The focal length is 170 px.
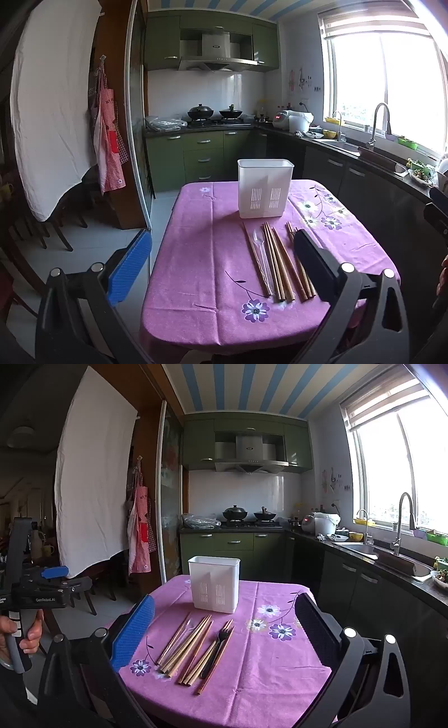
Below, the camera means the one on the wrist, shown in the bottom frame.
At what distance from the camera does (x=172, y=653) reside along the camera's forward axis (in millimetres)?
326

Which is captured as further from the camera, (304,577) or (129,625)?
(304,577)

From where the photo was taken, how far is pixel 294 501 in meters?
2.42

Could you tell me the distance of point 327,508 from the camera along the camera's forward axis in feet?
5.93

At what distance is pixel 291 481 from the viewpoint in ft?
7.77

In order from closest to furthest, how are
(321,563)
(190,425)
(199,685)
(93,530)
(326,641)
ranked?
(326,641), (199,685), (93,530), (321,563), (190,425)

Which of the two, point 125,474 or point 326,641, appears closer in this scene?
point 326,641

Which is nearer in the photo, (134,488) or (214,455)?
(134,488)

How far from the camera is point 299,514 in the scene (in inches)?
93.46

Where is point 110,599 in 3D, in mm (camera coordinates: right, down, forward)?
(-1424, 641, 1797)

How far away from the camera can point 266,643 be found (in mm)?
355

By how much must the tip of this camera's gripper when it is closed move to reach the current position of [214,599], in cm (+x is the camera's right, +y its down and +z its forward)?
(-2.6, 11.1, 36.4)

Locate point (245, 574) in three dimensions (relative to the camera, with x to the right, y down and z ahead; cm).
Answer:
(28.3, 31.5, 211.5)

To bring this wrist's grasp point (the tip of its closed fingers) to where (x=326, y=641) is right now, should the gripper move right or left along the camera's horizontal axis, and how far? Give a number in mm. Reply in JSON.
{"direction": "right", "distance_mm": 51}

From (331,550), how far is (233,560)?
87.6cm

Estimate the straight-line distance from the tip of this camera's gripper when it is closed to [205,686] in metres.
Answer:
0.25

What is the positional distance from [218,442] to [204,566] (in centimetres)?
239.8

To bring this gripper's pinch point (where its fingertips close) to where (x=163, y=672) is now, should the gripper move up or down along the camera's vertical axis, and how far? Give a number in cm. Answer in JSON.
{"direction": "down", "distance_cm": 21.3}

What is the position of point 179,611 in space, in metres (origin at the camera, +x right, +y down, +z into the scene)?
(-0.135, 0.196, 0.502)

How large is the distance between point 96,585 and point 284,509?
313.1 centimetres

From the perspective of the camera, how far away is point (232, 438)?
2.08 meters

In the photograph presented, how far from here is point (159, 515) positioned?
55.31 inches

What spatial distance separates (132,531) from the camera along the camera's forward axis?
53.03 inches

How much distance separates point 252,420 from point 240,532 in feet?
5.11

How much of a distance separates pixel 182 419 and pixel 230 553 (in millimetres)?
1881

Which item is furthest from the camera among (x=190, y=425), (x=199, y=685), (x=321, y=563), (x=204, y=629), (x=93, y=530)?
(x=190, y=425)

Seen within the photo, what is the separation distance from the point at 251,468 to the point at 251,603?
200.6 cm
